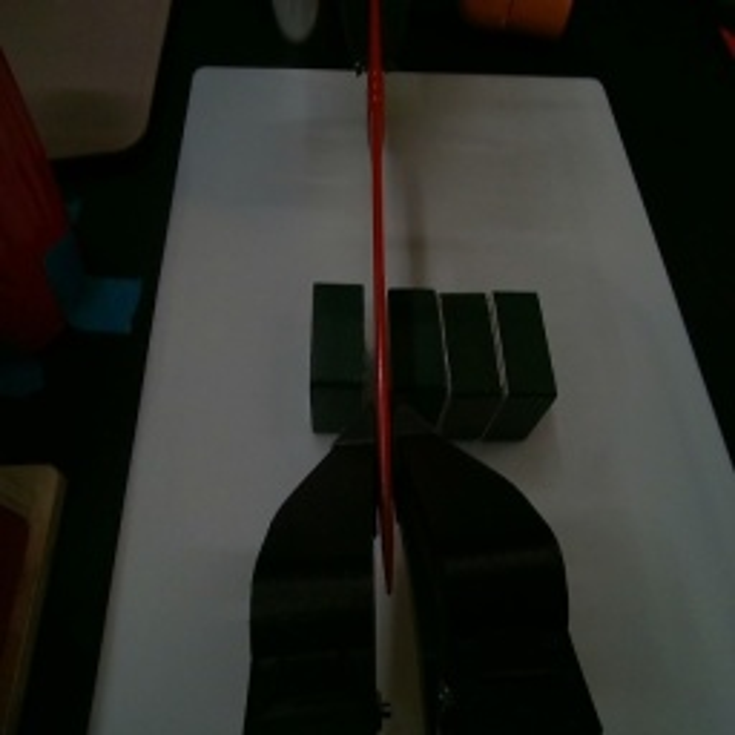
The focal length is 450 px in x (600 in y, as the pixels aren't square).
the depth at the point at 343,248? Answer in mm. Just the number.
213
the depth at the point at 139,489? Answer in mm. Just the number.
176
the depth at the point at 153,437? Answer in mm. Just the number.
183
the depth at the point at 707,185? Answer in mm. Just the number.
244
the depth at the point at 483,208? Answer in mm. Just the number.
226
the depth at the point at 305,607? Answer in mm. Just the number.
71
